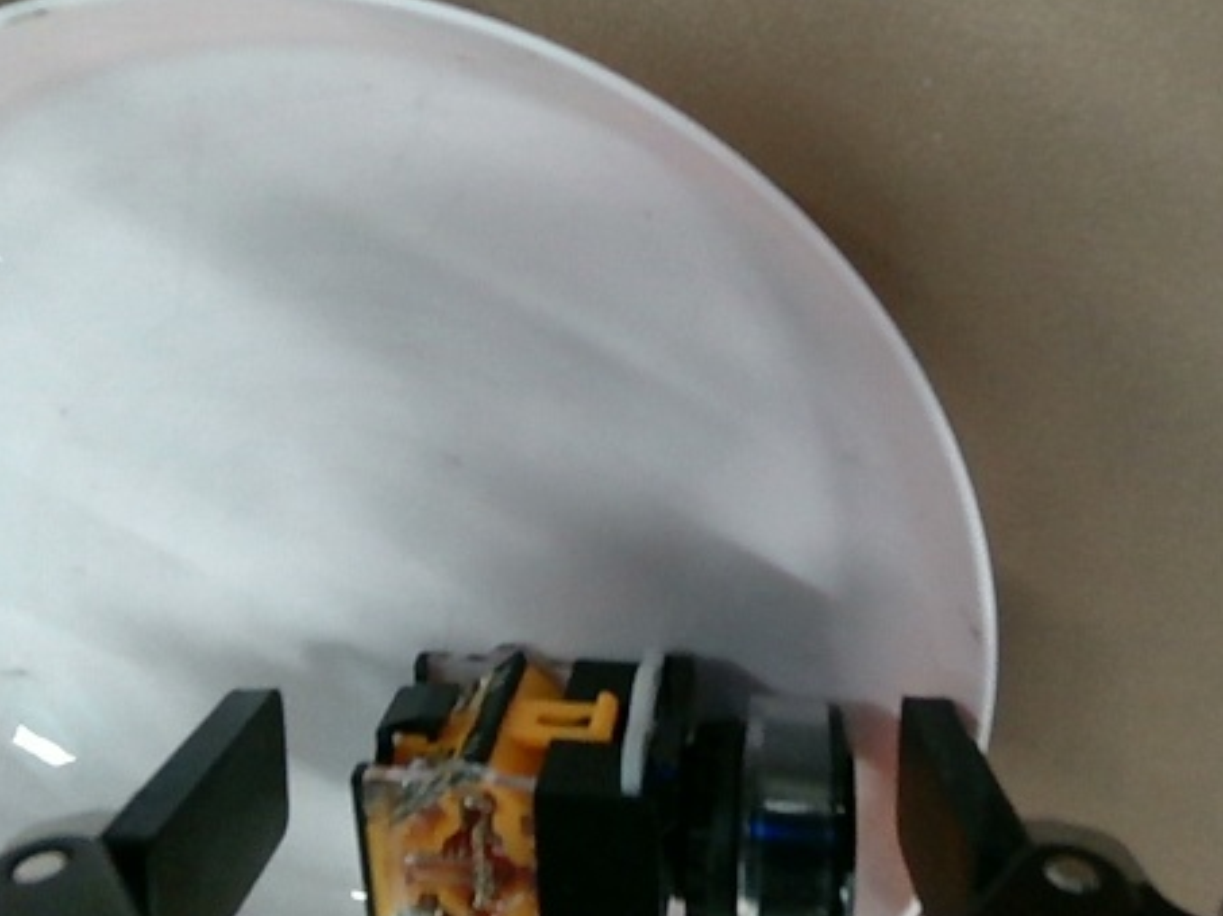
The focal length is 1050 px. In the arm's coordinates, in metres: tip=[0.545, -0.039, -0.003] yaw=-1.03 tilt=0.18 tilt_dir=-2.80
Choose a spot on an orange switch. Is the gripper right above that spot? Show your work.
Orange switch: pixel (584, 825)
Going straight down, the gripper lands at: (602, 722)
Gap right in the picture ≈ 0.001 m
Gap up in the picture ≈ 0.010 m, ignoring height (the point only appears below the landing spot because of the viewpoint)
Picture right, in the arm's axes = (cos(yaw), sin(yaw)) = (cos(-1.03), sin(-1.03)) = (0.515, -0.857)
Picture up, in the arm's axes = (-sin(yaw), cos(yaw)) = (0.857, 0.515)
Move = gap right × picture right + gap up × picture up = 0.001 × (0.515, -0.857) + 0.010 × (0.857, 0.515) = (0.009, 0.004) m
Target = tip + move = (0.545, -0.039) + (0.009, 0.004) = (0.554, -0.035) m
Length of the move = √(0.009² + 0.004²) = 0.010 m
Lined up (within 0.02 m)? 0.010 < 0.02, so yes
